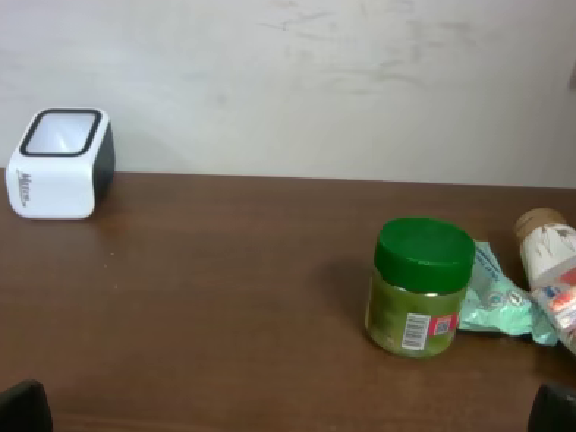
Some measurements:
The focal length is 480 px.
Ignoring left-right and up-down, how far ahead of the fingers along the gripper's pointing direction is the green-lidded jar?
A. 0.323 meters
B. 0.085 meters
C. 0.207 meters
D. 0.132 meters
C.
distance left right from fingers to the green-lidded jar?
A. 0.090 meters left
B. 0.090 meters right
B.
